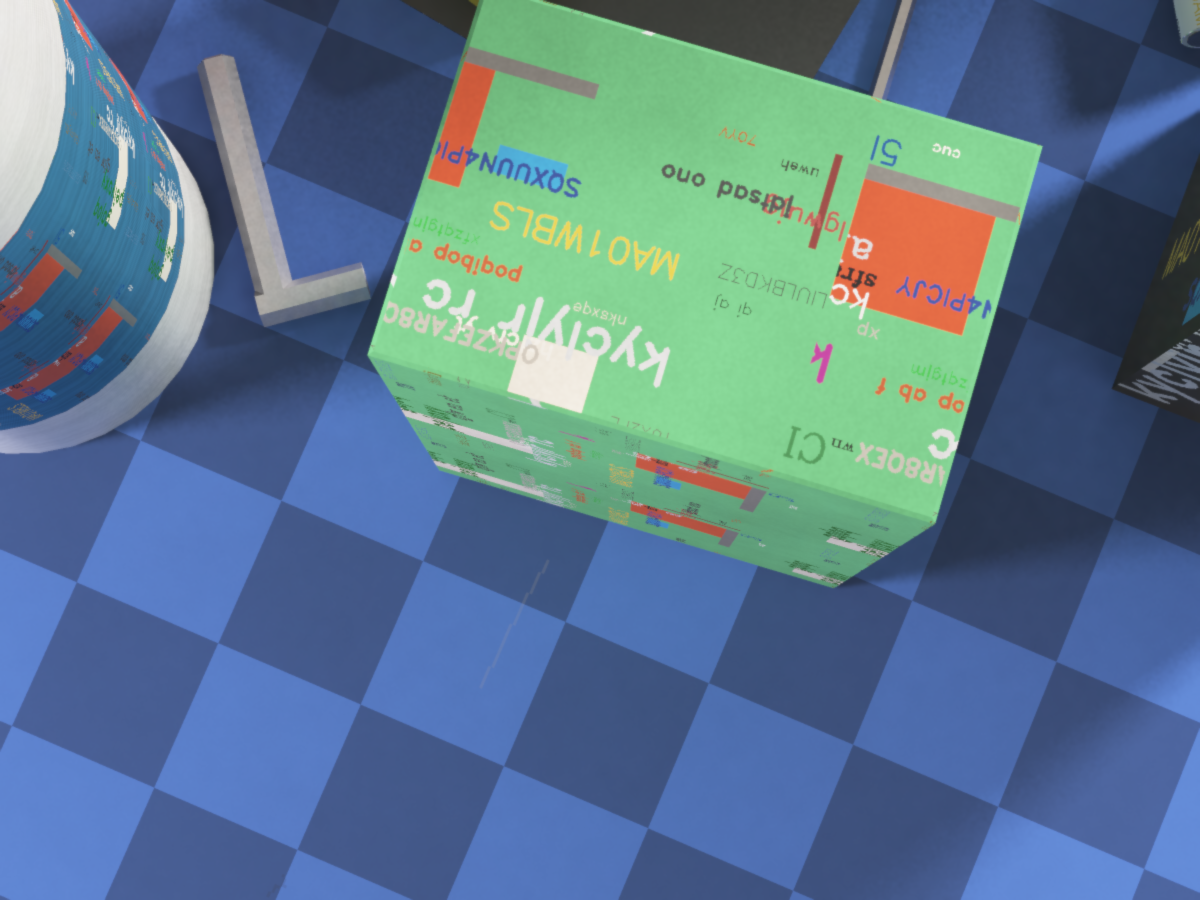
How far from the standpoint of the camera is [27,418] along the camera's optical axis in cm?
50.6

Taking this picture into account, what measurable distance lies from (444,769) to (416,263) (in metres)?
0.189

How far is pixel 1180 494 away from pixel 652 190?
8.39 inches

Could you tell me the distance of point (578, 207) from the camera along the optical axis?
38.6cm

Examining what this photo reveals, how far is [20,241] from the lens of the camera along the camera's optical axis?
15.96 inches

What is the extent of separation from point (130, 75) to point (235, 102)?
0.092 feet

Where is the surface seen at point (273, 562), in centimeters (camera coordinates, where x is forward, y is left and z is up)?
(55.0, 7.4, -2.6)

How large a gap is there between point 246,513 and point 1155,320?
0.684ft

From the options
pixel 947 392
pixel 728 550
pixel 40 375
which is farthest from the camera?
pixel 728 550

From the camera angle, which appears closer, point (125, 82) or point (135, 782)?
point (125, 82)

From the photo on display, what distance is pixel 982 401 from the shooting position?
0.554 m

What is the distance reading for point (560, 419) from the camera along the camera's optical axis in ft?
1.283

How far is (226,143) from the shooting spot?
55.3cm

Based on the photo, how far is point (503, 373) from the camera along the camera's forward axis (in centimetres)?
38.3

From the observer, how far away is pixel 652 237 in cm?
38.5

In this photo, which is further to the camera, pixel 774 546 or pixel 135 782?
pixel 135 782

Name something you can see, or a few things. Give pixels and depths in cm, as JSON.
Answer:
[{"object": "box", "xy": [697, 291], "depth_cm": 38.4}]

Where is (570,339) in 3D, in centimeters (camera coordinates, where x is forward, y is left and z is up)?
(38.3, 0.5, 1.8)
